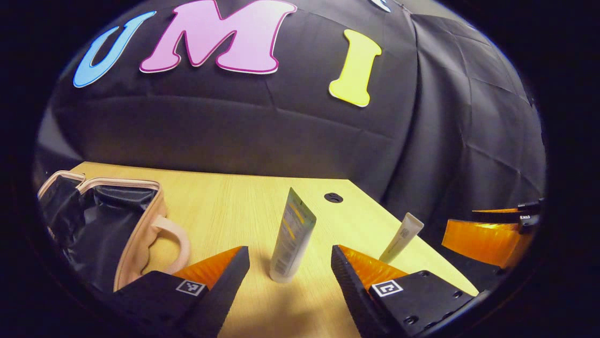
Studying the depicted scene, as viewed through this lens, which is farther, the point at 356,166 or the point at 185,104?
the point at 356,166

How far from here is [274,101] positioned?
0.401 meters

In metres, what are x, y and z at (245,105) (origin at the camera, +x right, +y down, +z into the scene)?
(-0.133, -0.179, 0.383)

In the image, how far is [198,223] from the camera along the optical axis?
273 millimetres

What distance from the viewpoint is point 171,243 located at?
0.614 ft

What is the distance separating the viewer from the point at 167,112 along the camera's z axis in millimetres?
314

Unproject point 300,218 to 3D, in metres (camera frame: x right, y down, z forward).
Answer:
(0.000, 0.050, 0.147)

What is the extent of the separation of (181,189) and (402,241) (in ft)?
1.604

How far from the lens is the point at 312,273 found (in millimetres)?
221

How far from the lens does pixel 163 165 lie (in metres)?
0.389

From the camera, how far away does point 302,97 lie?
16.48 inches

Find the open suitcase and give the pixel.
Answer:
[133, 226]

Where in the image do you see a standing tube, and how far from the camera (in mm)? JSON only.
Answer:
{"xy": [291, 235], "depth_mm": 156}

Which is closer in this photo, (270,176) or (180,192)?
(180,192)

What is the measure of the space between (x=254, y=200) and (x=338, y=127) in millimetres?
341

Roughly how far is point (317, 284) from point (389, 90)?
0.654m

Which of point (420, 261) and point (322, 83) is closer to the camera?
point (420, 261)

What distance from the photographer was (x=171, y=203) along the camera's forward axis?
0.978 ft

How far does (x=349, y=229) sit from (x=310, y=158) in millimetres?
276
